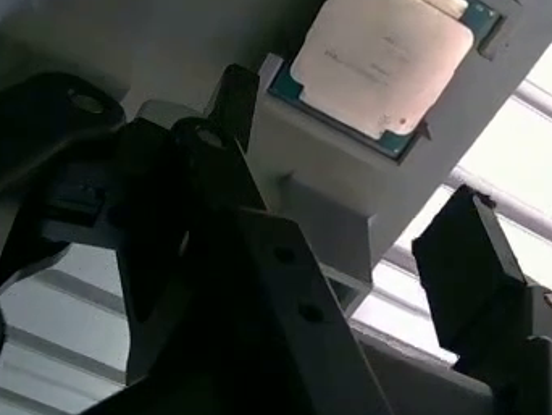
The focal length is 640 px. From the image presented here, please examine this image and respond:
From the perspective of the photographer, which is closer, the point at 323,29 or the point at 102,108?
the point at 102,108

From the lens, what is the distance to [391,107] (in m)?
0.190

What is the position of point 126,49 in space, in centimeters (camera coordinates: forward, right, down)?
(20.2, -4.7, -5.0)

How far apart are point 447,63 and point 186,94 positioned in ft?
0.274

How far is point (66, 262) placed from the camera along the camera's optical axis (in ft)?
0.849

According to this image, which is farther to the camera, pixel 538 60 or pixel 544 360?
pixel 538 60

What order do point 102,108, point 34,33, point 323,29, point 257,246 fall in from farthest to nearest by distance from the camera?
1. point 34,33
2. point 323,29
3. point 102,108
4. point 257,246

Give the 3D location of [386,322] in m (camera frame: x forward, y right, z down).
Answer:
(0.264, 0.046, 0.047)

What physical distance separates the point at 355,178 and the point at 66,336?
147 millimetres

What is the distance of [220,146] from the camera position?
11.2 cm

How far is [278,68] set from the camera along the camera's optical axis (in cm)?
19.0

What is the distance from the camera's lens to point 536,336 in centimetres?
10.1

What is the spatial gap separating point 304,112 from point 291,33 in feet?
0.081

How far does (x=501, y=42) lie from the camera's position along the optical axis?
0.179 meters

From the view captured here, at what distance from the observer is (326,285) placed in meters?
0.085

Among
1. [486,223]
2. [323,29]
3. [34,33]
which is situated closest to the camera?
[486,223]

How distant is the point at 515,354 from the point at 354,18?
4.29 inches

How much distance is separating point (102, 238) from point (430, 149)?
0.136 metres

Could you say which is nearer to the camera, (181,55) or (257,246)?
(257,246)

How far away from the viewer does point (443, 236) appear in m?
0.143

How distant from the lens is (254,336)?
3.04 inches

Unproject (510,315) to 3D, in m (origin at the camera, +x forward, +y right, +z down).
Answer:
(0.116, 0.043, 0.020)

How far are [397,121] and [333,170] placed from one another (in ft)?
0.113
